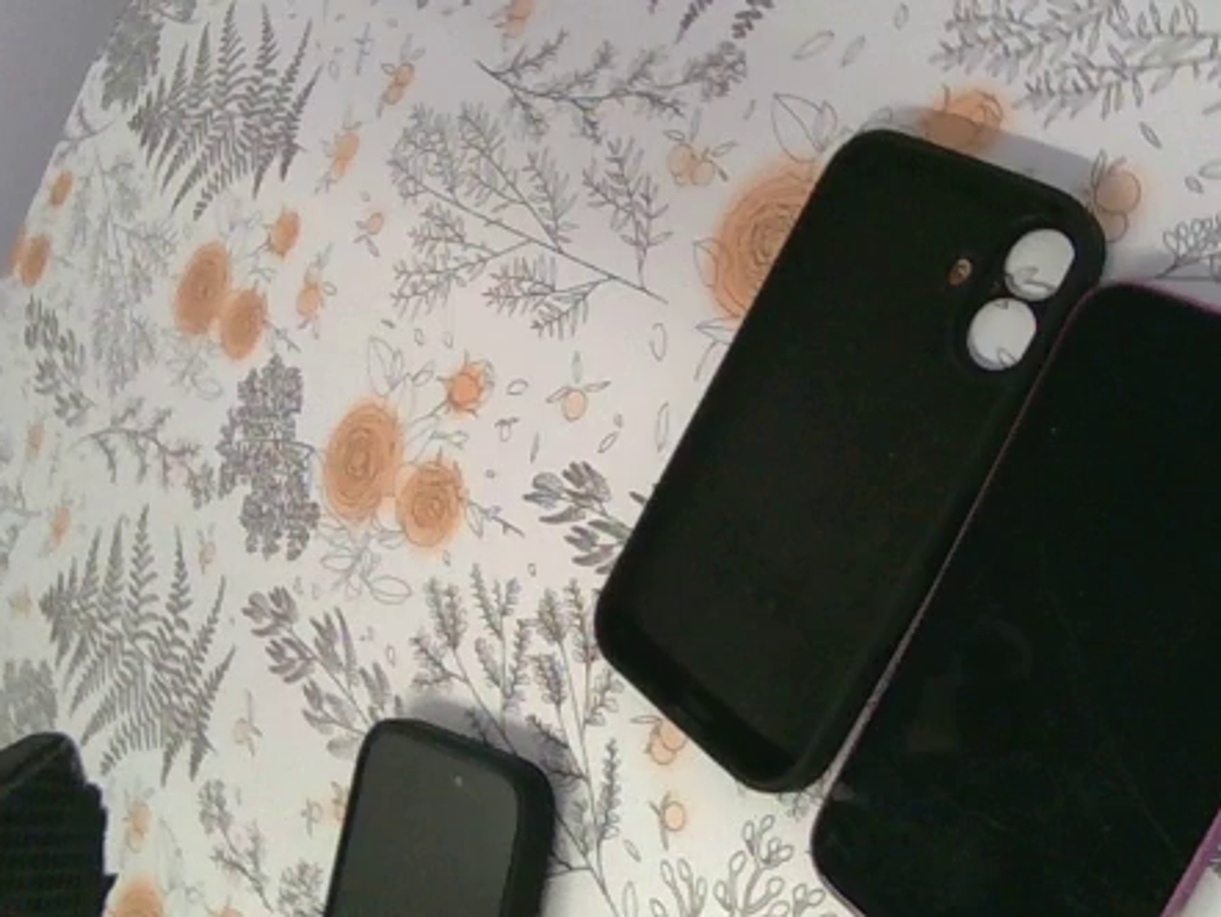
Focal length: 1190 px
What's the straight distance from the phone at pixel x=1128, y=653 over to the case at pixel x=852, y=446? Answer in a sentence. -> The vector from the phone to the case has a length of 79 mm.
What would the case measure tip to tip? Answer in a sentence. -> The longest measurement of the case is around 154 mm.
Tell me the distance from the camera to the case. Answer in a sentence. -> The scene depth at the case is 282 mm.
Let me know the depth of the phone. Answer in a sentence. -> The camera's distance to the phone comes out to 230 mm.
